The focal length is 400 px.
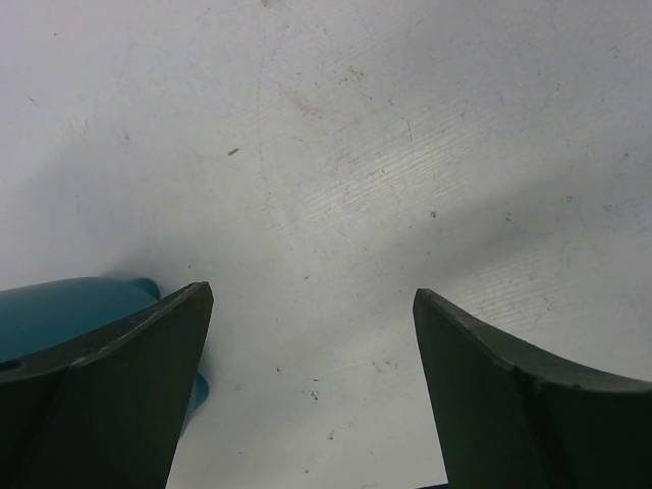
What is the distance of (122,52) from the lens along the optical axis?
383mm

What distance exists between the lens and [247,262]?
375 mm

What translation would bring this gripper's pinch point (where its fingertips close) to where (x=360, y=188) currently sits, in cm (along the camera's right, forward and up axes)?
(3.5, 18.0, 6.6)

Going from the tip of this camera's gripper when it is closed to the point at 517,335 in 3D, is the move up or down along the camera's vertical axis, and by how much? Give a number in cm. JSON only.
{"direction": "down", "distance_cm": 5.0}

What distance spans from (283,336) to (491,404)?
1.014 ft

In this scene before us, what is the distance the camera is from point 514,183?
0.290 metres

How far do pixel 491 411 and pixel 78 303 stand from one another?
340 millimetres

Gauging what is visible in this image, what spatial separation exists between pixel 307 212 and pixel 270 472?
0.885ft

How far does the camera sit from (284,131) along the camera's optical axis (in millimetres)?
343

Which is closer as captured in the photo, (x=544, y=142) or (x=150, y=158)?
(x=544, y=142)

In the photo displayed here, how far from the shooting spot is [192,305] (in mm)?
132

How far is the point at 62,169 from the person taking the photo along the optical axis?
433mm

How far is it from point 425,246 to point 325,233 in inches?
3.31

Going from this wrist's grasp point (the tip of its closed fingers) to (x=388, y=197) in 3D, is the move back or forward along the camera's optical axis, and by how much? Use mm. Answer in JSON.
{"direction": "forward", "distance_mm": 173}

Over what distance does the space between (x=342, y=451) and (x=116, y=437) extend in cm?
33.1

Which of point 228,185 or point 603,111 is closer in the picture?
point 603,111

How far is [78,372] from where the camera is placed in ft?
0.241

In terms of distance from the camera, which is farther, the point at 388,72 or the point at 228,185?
the point at 228,185

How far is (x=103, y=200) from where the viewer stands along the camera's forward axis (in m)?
0.421

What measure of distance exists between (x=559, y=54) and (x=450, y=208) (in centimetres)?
12.5

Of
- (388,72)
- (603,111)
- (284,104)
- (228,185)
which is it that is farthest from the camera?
(228,185)

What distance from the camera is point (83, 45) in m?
0.397

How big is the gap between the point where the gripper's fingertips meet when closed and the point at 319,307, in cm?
21.2

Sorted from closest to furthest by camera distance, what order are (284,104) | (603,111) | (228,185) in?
(603,111) → (284,104) → (228,185)

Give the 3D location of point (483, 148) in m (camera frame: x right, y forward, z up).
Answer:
(0.117, 0.293, 0.074)

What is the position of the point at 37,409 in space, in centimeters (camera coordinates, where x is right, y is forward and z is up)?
(-4.6, 6.3, -2.5)

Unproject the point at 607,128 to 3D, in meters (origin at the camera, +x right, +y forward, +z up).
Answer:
(0.191, 0.266, 0.081)
